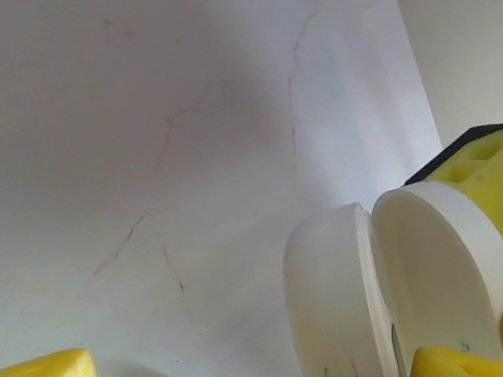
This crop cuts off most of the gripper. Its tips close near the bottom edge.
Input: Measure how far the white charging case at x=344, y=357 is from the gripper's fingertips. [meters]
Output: 0.018 meters
